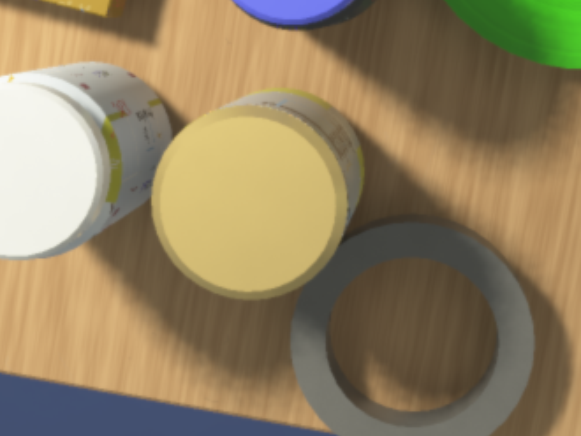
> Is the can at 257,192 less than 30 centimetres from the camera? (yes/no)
No
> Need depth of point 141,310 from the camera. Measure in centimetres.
65.0 centimetres
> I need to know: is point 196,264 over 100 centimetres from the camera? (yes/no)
No
